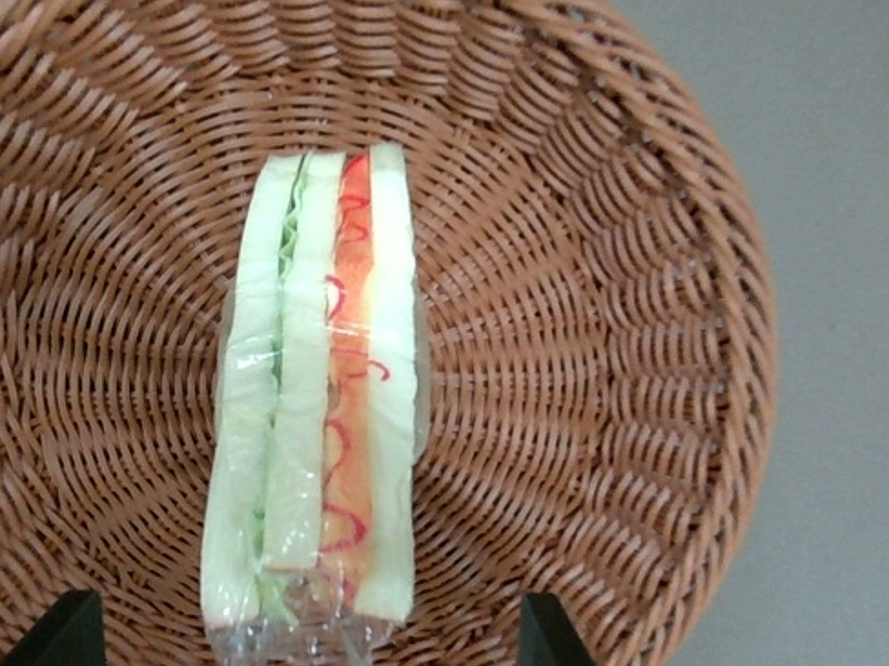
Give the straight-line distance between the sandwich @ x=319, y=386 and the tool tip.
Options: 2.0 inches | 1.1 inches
2.0 inches
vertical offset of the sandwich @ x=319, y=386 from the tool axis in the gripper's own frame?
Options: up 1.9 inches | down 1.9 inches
up 1.9 inches
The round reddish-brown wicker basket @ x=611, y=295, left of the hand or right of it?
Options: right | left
right
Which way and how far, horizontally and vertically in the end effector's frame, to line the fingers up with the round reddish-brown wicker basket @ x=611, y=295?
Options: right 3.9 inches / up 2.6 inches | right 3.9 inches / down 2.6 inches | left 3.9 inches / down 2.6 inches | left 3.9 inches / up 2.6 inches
right 3.9 inches / up 2.6 inches
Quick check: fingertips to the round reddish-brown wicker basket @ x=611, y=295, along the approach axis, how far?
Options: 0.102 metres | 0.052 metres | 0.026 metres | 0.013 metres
0.102 metres
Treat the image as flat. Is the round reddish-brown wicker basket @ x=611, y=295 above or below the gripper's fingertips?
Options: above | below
above
